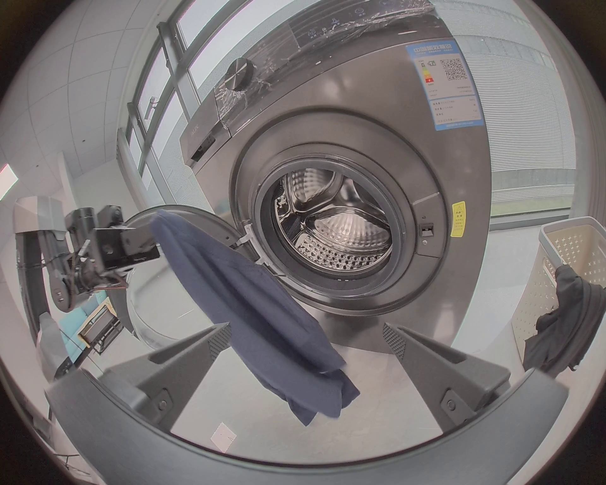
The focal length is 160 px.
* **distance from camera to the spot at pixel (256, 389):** 48.5 cm
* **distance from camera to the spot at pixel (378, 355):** 46.3 cm
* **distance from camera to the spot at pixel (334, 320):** 45.9 cm
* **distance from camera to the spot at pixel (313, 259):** 52.4 cm
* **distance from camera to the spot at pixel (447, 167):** 15.2 cm
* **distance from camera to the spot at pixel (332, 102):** 17.2 cm
